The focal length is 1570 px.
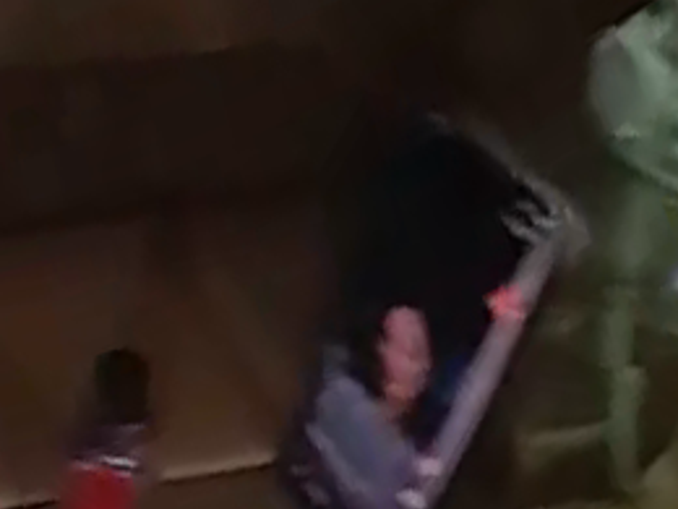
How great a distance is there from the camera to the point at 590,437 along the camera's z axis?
551mm

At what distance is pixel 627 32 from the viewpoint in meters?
0.435

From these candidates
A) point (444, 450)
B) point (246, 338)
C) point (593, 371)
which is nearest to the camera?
point (444, 450)

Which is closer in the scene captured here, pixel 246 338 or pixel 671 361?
pixel 671 361

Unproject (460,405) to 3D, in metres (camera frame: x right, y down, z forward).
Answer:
(0.036, 0.045, 0.476)

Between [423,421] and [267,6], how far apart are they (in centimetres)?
32.0

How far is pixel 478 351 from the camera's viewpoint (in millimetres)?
463

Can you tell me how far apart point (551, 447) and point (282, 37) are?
0.302m

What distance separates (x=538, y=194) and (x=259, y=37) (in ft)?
1.154

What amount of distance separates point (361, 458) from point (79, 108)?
342mm

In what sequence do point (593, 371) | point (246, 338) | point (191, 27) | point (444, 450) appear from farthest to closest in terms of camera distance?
point (191, 27)
point (246, 338)
point (593, 371)
point (444, 450)

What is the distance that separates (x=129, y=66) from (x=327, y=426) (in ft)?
0.972

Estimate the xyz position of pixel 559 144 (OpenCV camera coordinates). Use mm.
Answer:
(70, -35, 509)

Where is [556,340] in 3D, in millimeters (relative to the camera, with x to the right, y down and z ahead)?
(73, 29, 533)

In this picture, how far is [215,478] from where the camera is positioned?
552 millimetres

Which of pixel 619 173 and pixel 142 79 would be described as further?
pixel 142 79

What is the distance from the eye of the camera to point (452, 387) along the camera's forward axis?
0.477 metres

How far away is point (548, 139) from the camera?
1.685ft

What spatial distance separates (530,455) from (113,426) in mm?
160

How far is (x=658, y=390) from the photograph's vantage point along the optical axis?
0.512 meters

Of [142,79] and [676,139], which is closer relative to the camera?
[676,139]

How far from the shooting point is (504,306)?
0.456 m

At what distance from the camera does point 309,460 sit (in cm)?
55.1
